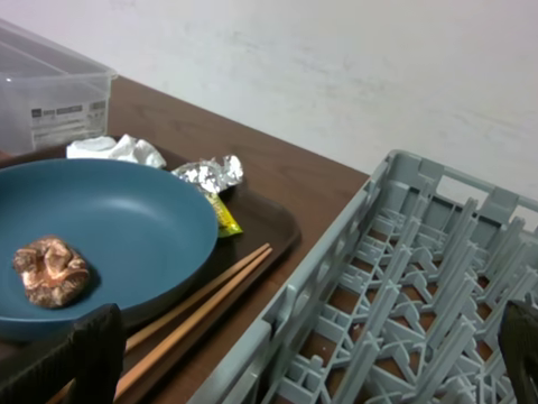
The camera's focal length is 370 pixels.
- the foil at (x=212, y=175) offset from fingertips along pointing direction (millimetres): 336
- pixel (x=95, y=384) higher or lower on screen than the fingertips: lower
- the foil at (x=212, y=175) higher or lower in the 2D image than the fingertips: higher
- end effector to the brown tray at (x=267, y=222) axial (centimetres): 30.5
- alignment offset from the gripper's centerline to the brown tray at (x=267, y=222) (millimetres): left 58 and down 130
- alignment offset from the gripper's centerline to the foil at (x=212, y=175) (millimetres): left 125 and down 83
